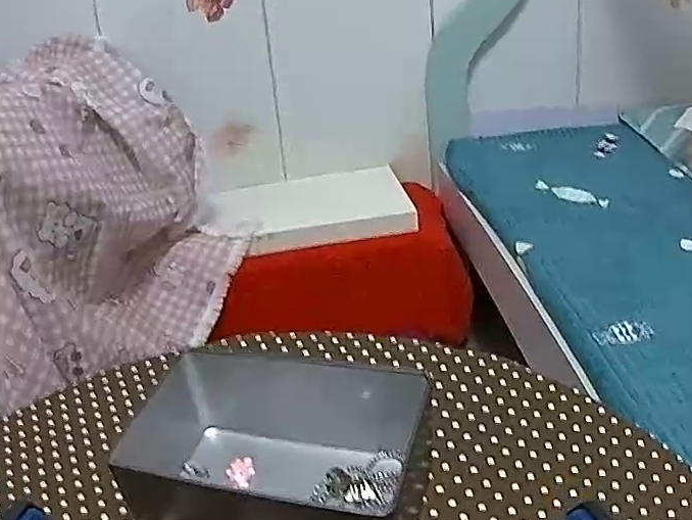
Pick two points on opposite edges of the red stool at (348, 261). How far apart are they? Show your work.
Real size: about 47.8 cm
Edge pixels: (245, 260), (464, 264)
Apparent size = sqrt((464 - 245)^2 + (264 - 260)^2) = 219 px
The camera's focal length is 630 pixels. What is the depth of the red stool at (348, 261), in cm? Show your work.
Distance = focal length * real size / apparent size = 630 * 47.8 / 219 = 137.5 cm
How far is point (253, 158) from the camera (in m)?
1.55
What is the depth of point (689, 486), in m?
0.30
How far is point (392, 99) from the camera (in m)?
1.48
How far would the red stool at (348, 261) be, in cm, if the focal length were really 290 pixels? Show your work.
Distance = focal length * real size / apparent size = 290 * 47.8 / 219 = 63.3 cm
